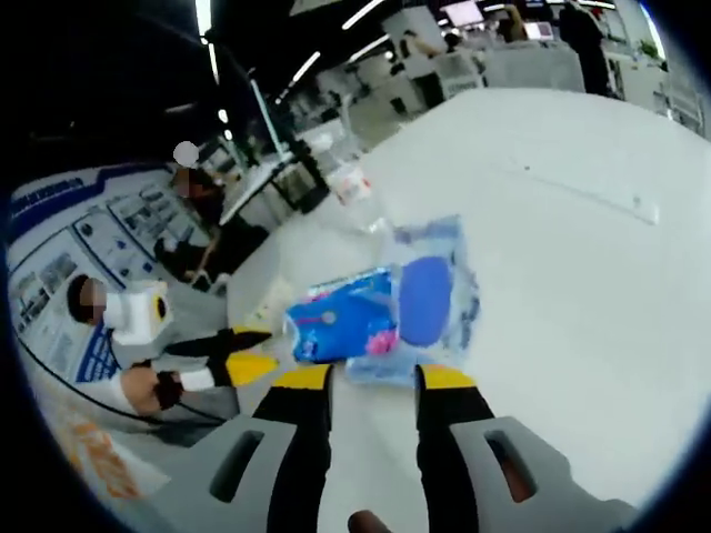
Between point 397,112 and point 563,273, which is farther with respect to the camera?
point 397,112

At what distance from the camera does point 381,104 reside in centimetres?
355.7

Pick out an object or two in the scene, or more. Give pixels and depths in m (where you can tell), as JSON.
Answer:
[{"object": "blue packets", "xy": [344, 317], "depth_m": 0.246}, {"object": "ruler", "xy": [589, 194]}]

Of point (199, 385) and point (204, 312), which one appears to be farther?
point (204, 312)

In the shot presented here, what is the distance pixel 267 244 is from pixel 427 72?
10.213 feet

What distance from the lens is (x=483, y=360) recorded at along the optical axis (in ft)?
0.588

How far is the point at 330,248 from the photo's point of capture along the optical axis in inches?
16.58

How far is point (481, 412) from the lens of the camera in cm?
6.5

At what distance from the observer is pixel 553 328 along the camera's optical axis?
0.158 m

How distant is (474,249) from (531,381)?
0.551 ft

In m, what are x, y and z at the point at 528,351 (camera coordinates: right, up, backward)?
(0.141, -0.080, -0.161)

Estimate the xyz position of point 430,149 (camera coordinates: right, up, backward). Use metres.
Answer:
(0.148, 0.265, -0.501)

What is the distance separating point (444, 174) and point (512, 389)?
367mm

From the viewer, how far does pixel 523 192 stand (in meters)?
0.274

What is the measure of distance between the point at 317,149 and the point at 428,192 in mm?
200

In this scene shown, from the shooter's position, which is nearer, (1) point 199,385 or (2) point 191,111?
(1) point 199,385

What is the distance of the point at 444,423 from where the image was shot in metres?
0.064

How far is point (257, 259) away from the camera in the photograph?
1.884 feet
